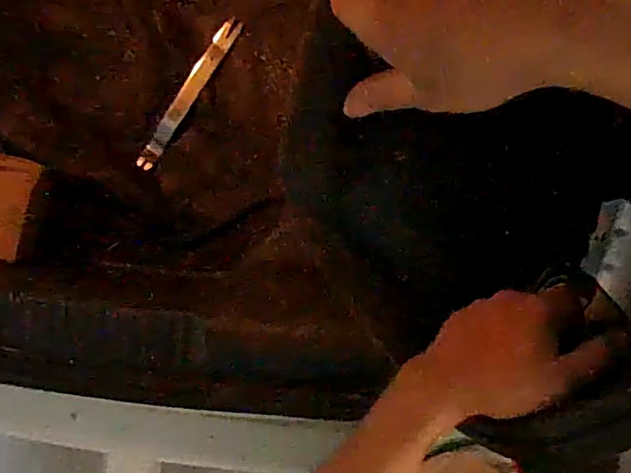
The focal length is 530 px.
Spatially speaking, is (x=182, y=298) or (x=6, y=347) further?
(x=182, y=298)

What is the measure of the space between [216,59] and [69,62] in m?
0.175

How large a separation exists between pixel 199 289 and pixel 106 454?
2.329ft

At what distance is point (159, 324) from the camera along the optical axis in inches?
28.38

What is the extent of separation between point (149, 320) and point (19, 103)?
0.308 m

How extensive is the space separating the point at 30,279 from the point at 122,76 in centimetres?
27.5

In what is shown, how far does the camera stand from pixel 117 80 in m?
0.687

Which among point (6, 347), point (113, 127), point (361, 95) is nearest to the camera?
point (361, 95)

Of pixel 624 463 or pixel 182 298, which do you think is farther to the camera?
pixel 182 298

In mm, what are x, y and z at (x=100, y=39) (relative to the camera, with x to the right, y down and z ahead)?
(-263, -241, 661)

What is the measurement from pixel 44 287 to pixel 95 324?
74mm

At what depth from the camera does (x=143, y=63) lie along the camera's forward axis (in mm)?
688

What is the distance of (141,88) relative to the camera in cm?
69.7

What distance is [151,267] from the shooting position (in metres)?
0.738

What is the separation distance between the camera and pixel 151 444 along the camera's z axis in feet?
4.104

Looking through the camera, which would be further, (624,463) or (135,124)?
(135,124)

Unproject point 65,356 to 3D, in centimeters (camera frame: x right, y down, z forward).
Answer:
(-29.9, 14.3, 65.4)

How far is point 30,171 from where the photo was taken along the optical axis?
25.98 inches

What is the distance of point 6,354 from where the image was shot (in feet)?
2.038

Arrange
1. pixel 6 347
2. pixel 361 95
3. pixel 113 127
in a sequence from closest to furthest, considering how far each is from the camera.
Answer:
pixel 361 95 → pixel 6 347 → pixel 113 127

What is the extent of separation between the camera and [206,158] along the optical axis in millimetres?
723

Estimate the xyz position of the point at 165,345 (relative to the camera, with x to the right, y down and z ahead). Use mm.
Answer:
(-198, 144, 715)

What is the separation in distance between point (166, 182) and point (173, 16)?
0.210 meters
